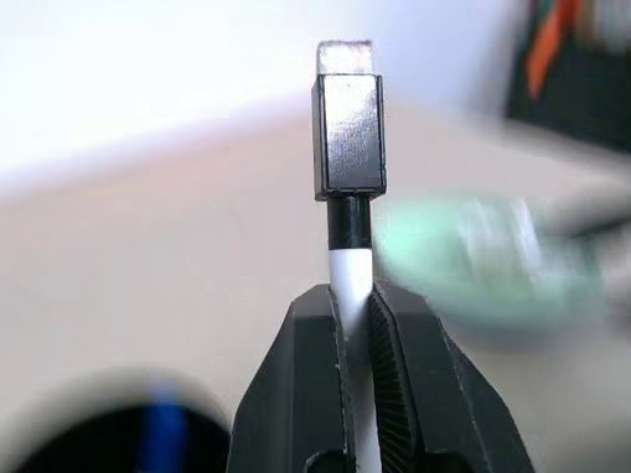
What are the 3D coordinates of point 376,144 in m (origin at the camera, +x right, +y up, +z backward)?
(0.013, 0.020, -0.105)

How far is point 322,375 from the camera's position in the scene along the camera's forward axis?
6.5cm

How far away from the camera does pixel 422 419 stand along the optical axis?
0.198 ft

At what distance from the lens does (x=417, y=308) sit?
0.267 ft

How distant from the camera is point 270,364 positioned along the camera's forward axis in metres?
0.070

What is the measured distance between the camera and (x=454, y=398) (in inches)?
2.47

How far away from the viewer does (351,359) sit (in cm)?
9.4

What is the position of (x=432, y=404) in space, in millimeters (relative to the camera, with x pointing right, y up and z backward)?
(15, -22, -62)

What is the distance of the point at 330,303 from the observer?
0.086 meters

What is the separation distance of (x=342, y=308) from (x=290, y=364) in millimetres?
32

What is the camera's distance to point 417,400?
0.062 metres

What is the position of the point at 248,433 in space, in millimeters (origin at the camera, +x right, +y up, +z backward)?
(-9, -25, -61)

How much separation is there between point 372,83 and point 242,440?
7.9 centimetres

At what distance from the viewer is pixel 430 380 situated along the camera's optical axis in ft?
0.213

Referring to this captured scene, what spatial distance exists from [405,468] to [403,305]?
2.9 centimetres

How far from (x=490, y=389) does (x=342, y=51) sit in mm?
78
